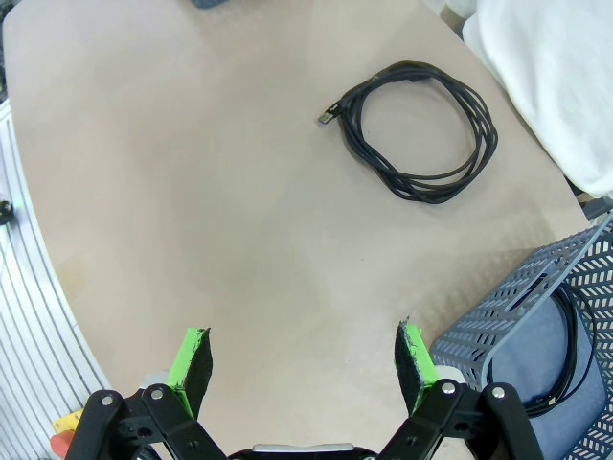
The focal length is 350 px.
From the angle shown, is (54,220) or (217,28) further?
(217,28)

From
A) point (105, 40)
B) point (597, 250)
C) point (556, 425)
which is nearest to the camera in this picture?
point (597, 250)

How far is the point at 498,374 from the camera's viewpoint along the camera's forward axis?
0.321 metres

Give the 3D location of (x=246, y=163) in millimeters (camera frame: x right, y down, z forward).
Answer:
(-62, -77, 349)

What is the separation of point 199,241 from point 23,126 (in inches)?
12.91

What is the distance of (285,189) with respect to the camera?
0.346 m

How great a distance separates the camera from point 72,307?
0.315 meters

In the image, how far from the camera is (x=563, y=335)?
330 millimetres

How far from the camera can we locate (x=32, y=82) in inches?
14.10

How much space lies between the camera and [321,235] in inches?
13.38

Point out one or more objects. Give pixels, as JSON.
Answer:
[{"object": "thin black cord", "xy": [574, 335]}]

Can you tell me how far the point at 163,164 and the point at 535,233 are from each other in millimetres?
436

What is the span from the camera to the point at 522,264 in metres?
0.339

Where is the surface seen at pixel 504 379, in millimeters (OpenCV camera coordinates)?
(221, 157, 320)

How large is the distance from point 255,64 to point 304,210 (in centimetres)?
18.8

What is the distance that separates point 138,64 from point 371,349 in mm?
432

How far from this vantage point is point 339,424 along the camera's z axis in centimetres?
30.9

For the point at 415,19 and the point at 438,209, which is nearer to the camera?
the point at 438,209
